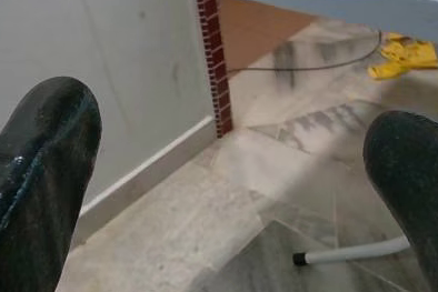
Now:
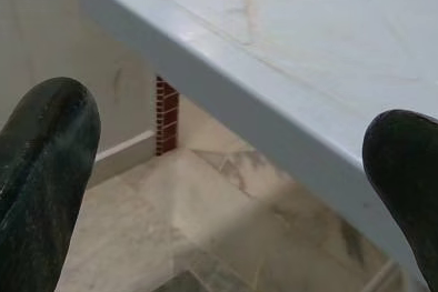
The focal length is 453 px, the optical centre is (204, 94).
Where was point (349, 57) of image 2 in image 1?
out of view
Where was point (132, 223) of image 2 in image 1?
[215, 194]
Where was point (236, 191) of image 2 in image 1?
[296, 151]
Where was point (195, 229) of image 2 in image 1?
[270, 188]
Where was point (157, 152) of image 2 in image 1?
[218, 135]
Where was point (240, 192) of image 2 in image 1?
[300, 151]
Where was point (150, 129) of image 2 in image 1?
[209, 114]
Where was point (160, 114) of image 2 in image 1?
[215, 99]
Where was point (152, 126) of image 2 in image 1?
[211, 110]
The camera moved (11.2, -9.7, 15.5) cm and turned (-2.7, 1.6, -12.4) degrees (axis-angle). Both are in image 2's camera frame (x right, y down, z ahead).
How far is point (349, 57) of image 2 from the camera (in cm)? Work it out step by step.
In image 1: out of view, so can't triangulate
Depth by eye ≈ 31.2 cm
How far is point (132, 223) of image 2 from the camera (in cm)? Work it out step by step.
In image 1: (215, 194)
Lens distortion: small
Without the rotation = (215, 194) rotated by (2.7, -1.6, 12.4) degrees = (183, 171)
Disparity in y = 171 - 223 = -52 px
Pixels from centre = 171 - 94 = 77 px
Depth = (focal length × move down - pixels from centre × move ahead) / disparity = (453 × (-9.7) - 77 × 15.5) / (-52) = (-4394.1 - 1193.5) / (-52) = -5587.6 / (-52) = 107.5 cm
